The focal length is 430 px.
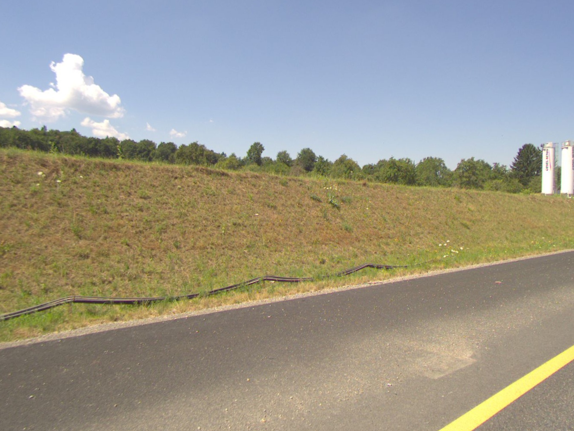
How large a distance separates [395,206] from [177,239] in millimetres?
11827

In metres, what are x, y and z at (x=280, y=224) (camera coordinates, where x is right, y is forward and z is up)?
(-0.22, 14.01, -0.29)

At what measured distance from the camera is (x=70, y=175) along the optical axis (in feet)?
37.5

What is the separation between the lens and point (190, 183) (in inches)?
543

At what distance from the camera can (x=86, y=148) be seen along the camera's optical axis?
12605mm

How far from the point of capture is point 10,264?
327 inches

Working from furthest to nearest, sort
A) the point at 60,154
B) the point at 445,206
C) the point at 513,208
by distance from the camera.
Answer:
1. the point at 513,208
2. the point at 445,206
3. the point at 60,154

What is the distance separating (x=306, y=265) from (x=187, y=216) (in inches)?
144

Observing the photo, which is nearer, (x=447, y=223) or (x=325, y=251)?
(x=325, y=251)

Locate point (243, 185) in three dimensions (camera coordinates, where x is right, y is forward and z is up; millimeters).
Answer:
(-1574, 15260, 1029)

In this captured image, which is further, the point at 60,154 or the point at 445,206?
the point at 445,206

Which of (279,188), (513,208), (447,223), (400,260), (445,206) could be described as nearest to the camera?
(400,260)

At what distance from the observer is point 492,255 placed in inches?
629

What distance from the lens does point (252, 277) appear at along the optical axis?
34.2 feet

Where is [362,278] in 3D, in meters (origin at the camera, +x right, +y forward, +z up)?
(1.79, 10.21, -1.43)

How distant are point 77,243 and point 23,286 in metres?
1.80

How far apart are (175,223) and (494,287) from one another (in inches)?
311

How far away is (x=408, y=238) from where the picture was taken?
680 inches

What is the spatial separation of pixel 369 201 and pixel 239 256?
8.94 metres

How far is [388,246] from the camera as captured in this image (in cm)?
1576

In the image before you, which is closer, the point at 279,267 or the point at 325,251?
the point at 279,267

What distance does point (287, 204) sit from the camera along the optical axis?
15504 millimetres

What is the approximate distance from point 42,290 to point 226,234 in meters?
5.26
